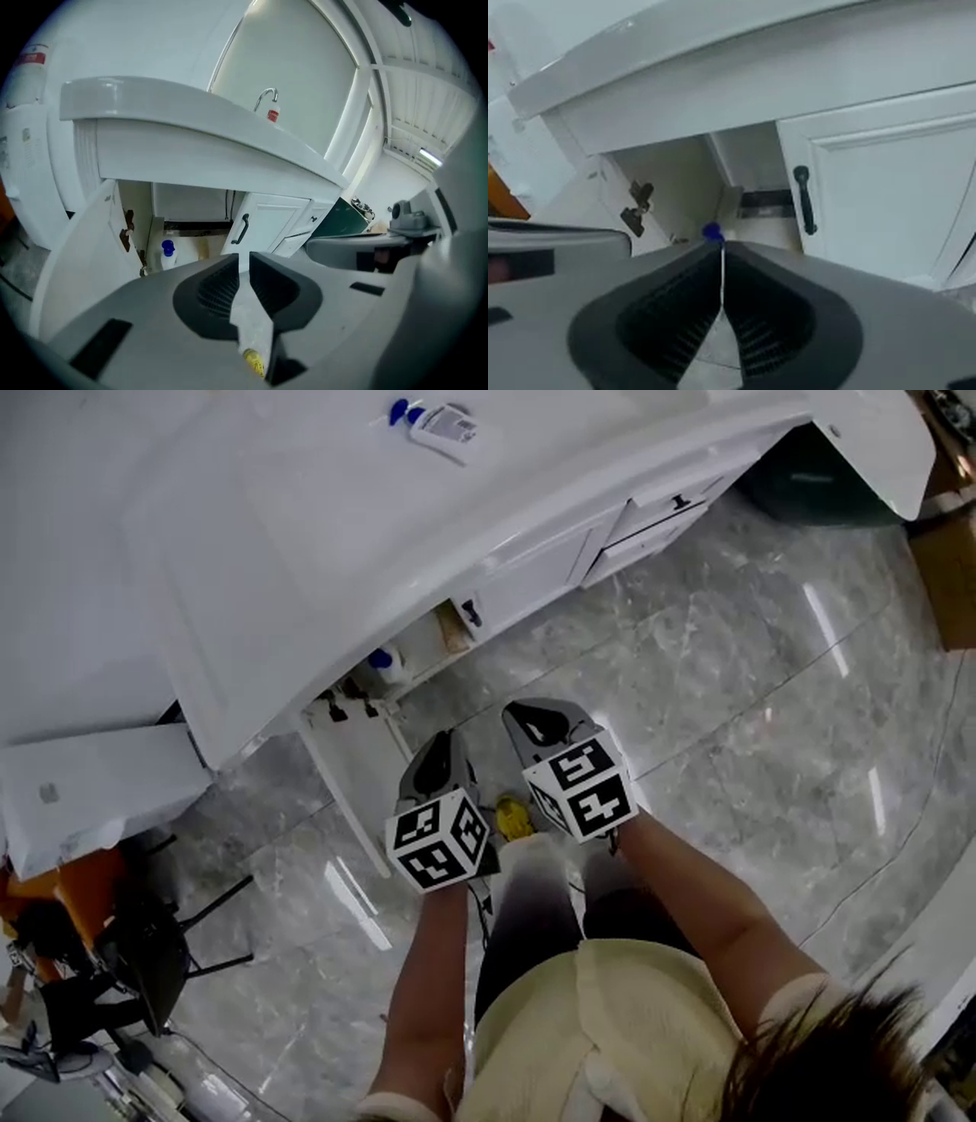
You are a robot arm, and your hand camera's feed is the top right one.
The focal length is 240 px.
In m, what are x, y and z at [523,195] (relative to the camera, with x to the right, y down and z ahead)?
(-0.974, 0.063, 0.941)

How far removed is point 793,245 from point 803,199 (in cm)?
36.7

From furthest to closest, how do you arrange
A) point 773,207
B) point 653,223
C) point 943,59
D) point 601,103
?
1. point 773,207
2. point 653,223
3. point 601,103
4. point 943,59

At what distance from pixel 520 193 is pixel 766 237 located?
112.2 centimetres

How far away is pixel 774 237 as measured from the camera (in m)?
0.663

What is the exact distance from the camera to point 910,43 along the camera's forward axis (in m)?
0.149

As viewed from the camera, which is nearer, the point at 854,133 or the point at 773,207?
the point at 854,133

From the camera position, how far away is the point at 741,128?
76.3 cm

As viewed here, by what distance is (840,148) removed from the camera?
243mm

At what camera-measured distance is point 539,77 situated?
20.9 centimetres

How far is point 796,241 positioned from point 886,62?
522 millimetres

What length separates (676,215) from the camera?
0.549m

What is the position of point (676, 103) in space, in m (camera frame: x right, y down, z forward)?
(-0.059, -0.093, 0.232)

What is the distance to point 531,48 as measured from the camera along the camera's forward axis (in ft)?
2.275

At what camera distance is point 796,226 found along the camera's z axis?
2.180 ft

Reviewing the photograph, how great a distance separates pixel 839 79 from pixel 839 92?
1.3 cm

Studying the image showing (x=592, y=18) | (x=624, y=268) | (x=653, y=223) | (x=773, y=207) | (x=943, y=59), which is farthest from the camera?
(x=773, y=207)

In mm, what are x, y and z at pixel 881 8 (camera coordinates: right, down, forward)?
(124, -138, 133)

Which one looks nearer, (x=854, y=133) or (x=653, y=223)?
(x=854, y=133)

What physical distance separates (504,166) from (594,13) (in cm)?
78.5

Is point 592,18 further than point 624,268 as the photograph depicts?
Yes

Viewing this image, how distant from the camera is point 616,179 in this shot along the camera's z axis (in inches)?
14.52

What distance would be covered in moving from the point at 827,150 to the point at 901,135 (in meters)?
0.082
